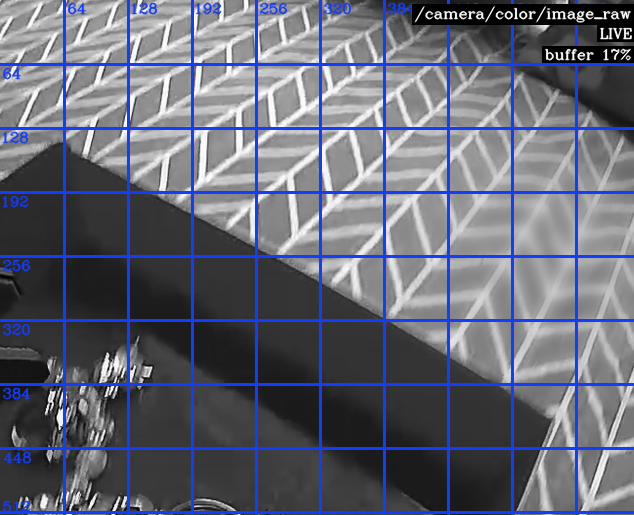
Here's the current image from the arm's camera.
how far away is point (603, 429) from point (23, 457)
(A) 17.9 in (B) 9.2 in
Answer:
(B)
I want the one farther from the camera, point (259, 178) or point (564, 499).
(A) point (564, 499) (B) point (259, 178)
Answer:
(B)
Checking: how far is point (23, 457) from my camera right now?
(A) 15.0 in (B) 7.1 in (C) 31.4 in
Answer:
(B)
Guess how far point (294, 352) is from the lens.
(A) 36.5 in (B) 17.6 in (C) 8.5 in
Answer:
(C)
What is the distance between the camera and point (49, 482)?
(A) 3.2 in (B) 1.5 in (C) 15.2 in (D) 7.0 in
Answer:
(D)
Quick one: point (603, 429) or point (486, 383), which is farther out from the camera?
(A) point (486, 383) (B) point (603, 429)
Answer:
(B)
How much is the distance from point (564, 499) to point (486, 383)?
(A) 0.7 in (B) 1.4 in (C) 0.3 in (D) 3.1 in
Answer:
(D)
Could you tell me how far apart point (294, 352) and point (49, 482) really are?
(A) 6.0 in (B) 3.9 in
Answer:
(B)
